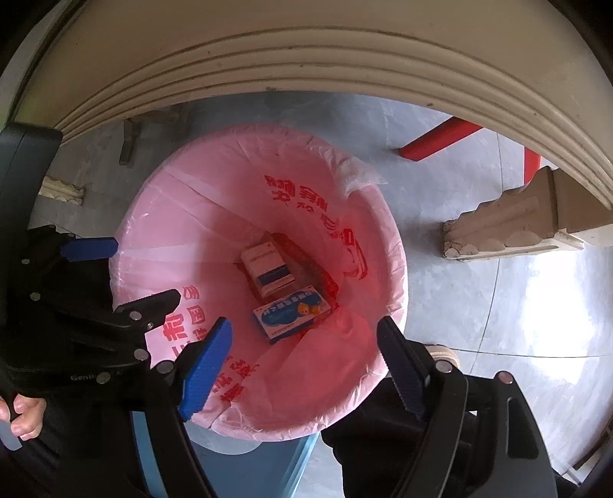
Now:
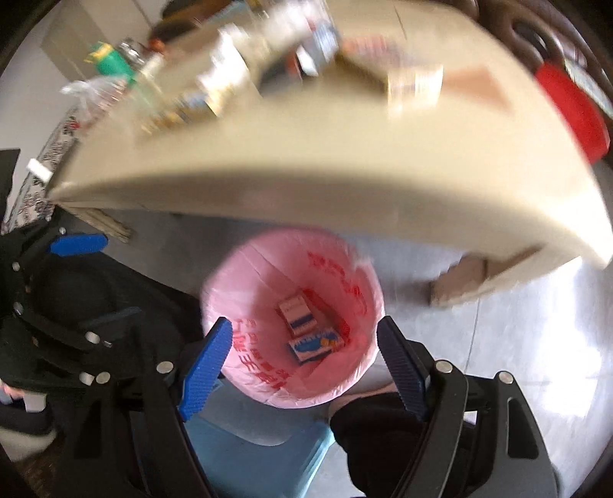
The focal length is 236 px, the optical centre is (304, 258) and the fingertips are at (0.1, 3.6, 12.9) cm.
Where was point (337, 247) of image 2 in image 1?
[312, 158]
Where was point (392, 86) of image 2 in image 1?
out of view
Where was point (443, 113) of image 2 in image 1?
out of view
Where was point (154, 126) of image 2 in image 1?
out of view
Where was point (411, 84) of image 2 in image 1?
out of view
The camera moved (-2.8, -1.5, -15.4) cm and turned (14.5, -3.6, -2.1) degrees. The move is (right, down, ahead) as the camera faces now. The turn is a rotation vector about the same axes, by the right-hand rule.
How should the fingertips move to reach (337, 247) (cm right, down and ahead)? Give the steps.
In image 1: (312, 158)
Lens distortion: too large to triangulate
Depth by eye ≈ 32.1 cm
Right of the camera ≈ 4.6 cm
Down from the camera ≈ -1.6 cm
From the fingertips = (right, down, depth) - fingertips = (4.6, -1.6, 32.1) - (0.1, 3.6, 12.9) = (4.5, -5.2, 19.2) cm
Between the fingers? no
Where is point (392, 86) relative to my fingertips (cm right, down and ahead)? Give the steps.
In image 1: out of view, so can't triangulate
Depth by eye ≈ 13.0 cm
Right of the camera ≈ 6.5 cm
Down from the camera ≈ -12.6 cm
From the fingertips = (right, down, depth) - fingertips = (6.5, -12.6, 13.0) - (0.1, 3.6, 12.9) = (6.4, -16.2, 0.1) cm
Between the fingers? no
